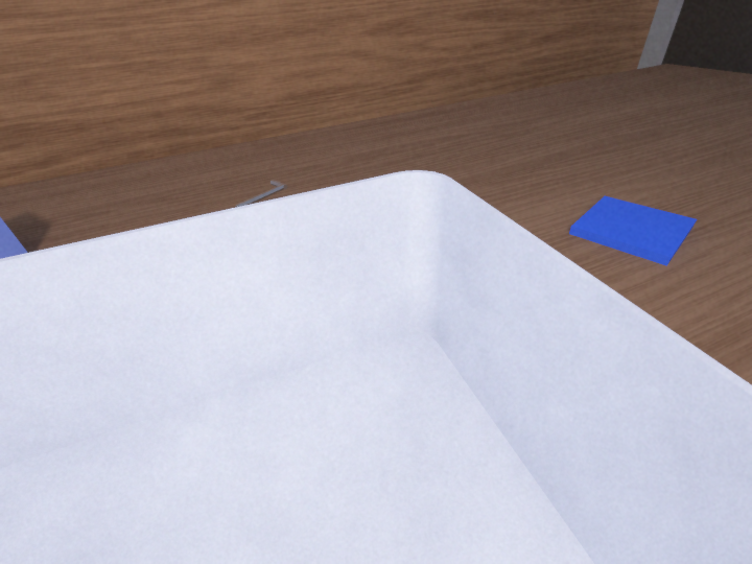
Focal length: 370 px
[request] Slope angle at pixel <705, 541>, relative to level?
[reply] Roughly 90°.
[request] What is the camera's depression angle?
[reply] Roughly 38°.
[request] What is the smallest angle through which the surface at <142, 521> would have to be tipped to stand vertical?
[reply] Roughly 90°.
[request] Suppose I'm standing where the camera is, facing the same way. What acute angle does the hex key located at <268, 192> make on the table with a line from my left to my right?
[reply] Roughly 49°.
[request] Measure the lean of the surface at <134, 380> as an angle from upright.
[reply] Roughly 0°.
